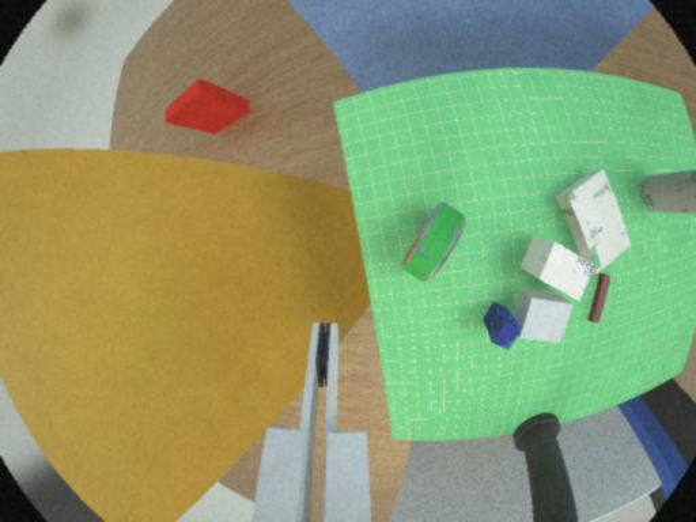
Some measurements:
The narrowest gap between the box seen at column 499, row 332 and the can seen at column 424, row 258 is 94 millimetres.
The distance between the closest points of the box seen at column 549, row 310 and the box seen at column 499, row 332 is 11 millimetres.
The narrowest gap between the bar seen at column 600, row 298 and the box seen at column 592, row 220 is 20 millimetres.
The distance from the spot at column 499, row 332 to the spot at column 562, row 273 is 93 millimetres.
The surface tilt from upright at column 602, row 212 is 90 degrees.
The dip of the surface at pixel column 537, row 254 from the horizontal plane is 90 degrees.
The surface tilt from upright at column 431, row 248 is 88 degrees.
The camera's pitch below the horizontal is 67 degrees.
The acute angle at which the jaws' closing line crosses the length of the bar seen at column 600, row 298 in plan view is 87 degrees.
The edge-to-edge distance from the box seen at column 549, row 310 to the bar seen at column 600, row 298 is 66 millimetres.
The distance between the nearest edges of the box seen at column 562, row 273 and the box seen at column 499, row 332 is 55 millimetres.
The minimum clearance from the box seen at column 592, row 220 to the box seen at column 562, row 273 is 17 millimetres.
